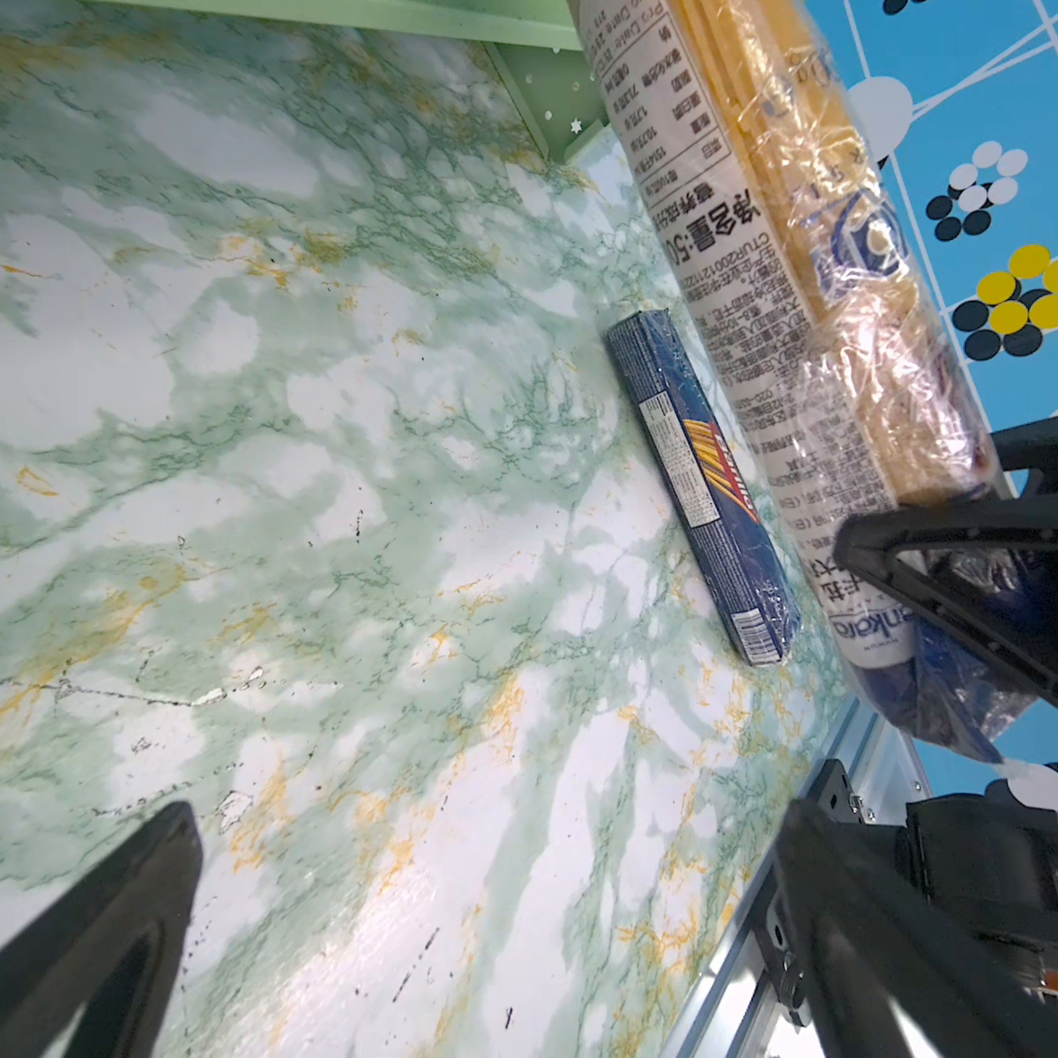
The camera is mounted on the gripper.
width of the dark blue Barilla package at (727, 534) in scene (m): 0.051
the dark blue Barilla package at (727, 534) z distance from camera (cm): 43.7
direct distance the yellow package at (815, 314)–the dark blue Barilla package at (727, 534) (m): 0.295
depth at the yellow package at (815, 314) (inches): 6.5
